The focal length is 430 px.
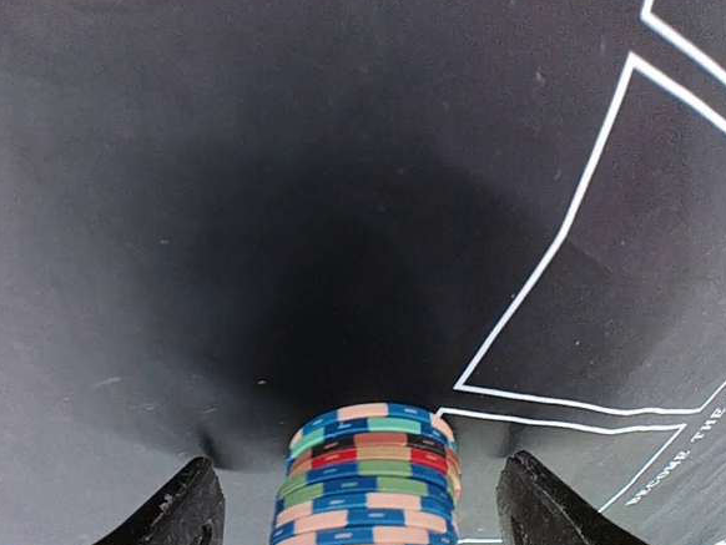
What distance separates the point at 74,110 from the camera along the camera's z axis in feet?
0.164

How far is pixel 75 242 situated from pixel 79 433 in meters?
0.061

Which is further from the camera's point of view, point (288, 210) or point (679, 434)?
point (679, 434)

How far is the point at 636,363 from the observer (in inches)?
3.42

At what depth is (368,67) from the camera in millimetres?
51

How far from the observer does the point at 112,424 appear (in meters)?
0.087

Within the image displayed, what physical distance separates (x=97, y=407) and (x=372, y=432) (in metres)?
0.065

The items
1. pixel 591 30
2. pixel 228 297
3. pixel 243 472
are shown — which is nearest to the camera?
pixel 591 30

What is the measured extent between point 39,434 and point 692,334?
6.99 inches

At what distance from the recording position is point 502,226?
6.5cm

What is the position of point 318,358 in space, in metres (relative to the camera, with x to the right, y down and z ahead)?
(-0.008, 0.016, 0.077)

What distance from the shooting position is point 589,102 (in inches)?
2.15

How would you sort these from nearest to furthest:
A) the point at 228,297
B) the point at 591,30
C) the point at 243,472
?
the point at 591,30, the point at 228,297, the point at 243,472

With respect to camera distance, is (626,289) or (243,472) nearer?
(626,289)

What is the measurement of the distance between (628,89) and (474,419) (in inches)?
2.92

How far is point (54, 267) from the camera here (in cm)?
6.4

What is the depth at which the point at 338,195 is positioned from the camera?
6.1 cm

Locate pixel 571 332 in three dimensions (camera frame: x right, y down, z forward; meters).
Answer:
(0.042, 0.012, 0.079)

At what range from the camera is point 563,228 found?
0.216 feet

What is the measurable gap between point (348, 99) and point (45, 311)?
2.78 inches

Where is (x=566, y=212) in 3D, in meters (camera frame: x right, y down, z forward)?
(0.034, -0.010, 0.064)

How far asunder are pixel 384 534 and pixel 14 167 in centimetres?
8.8

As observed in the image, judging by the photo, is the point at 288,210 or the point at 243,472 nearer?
the point at 288,210
